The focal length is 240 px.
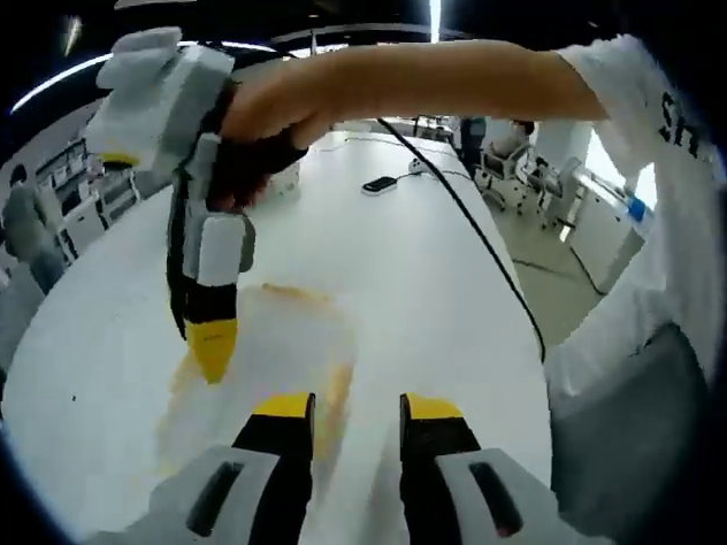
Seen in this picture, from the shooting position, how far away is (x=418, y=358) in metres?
0.234

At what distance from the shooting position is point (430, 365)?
0.745 ft

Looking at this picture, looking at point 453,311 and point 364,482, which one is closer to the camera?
point 364,482

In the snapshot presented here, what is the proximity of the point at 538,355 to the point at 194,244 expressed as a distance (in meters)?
0.341

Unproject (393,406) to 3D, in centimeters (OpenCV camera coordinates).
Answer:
(2.8, 12.0, 19.4)

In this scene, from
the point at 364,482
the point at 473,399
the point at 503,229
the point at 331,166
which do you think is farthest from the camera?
the point at 503,229

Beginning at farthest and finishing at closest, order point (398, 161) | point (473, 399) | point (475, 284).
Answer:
point (398, 161)
point (475, 284)
point (473, 399)

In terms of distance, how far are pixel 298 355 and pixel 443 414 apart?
0.595 feet

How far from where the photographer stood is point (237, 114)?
0.285 ft

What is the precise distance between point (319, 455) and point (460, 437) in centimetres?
14.7

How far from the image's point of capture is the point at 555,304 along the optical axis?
1.347 meters

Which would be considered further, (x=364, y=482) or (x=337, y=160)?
(x=337, y=160)

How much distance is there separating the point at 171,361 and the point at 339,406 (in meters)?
0.205

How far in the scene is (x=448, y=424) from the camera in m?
0.076

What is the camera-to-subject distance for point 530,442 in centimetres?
14.9

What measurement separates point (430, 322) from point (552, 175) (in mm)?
2727

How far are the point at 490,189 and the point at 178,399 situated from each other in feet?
10.674

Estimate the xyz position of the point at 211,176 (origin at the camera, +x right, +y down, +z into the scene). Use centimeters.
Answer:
(-7.0, -4.5, 9.0)

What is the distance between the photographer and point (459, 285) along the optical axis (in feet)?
1.053

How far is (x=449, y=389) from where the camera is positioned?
205 millimetres

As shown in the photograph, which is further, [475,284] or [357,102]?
[475,284]

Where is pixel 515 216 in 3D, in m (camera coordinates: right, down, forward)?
(1.759, -0.658, 2.363)

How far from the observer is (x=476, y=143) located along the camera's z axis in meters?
2.328
